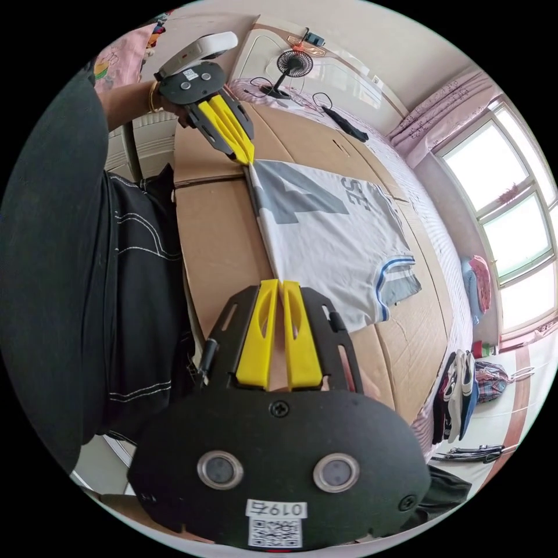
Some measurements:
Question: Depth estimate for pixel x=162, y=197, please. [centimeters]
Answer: About 32.4 centimeters

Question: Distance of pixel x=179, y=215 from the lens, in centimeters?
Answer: About 31.9 centimeters

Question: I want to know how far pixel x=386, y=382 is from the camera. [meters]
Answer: About 0.379 meters

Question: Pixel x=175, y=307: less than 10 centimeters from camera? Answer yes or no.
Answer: No

